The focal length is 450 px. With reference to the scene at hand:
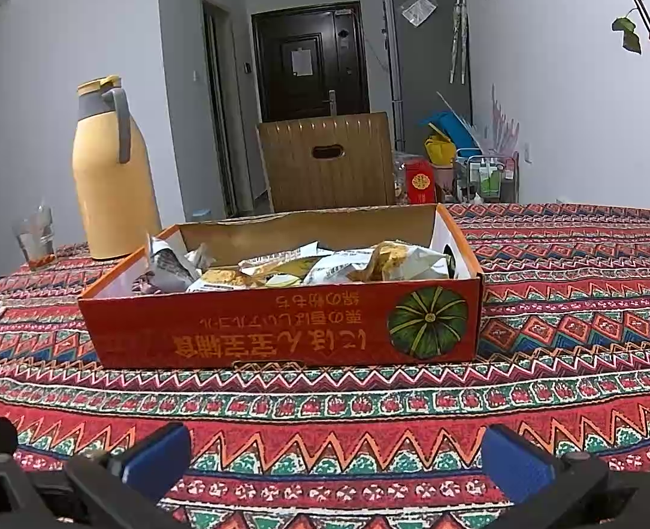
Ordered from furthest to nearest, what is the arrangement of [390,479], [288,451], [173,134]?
[173,134] > [288,451] > [390,479]

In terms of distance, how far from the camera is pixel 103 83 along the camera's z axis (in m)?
0.629

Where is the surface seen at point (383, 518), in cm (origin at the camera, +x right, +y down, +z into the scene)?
(2.8, 12.5, 19.4)

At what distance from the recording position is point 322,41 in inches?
175.11

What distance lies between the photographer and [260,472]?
233 mm

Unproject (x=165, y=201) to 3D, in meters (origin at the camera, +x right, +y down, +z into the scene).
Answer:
(-1.080, -0.449, 2.891)

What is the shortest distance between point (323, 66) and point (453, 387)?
4830 millimetres

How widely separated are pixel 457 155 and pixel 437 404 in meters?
2.274

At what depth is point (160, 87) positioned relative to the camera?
2622mm

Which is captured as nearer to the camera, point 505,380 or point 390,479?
point 390,479

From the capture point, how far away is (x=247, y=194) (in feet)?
14.081

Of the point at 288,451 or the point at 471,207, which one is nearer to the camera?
the point at 288,451

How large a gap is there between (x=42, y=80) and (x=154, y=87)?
38.44 inches

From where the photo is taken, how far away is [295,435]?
0.262m

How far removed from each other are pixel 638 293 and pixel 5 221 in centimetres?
400.0

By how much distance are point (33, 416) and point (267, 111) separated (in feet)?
15.897

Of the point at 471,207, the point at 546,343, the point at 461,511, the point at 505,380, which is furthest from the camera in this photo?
the point at 471,207

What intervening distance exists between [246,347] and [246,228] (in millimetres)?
232

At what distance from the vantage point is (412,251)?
347 mm

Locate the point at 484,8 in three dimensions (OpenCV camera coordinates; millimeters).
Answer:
(902, -1534, 2187)

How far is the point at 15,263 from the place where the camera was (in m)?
3.155

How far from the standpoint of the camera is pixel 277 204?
1.277 m

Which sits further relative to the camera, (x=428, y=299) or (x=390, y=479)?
(x=428, y=299)
